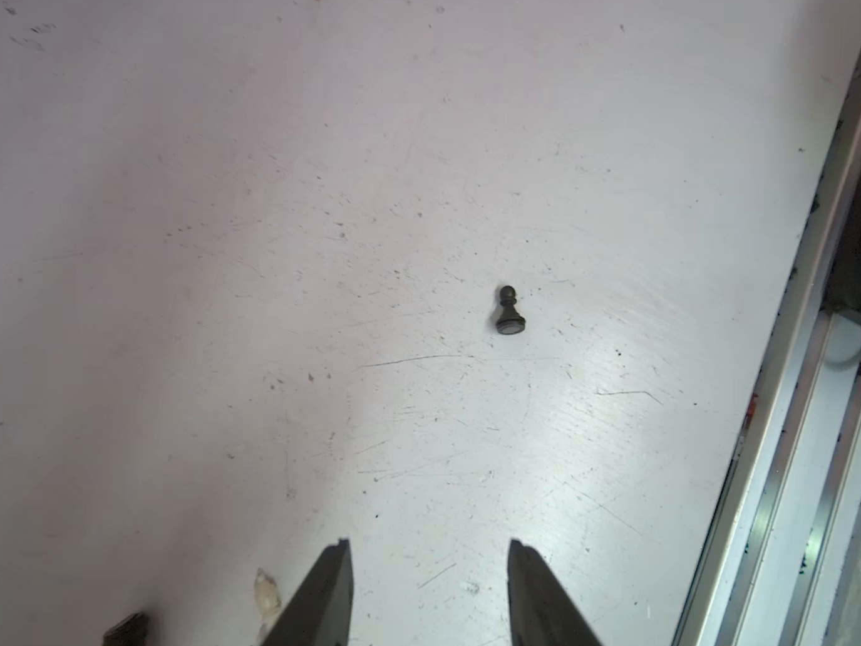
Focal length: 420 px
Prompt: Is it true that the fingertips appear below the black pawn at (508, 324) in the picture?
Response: yes

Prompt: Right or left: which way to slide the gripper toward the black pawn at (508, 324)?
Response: right

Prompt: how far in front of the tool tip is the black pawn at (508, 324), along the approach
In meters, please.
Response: 0.134

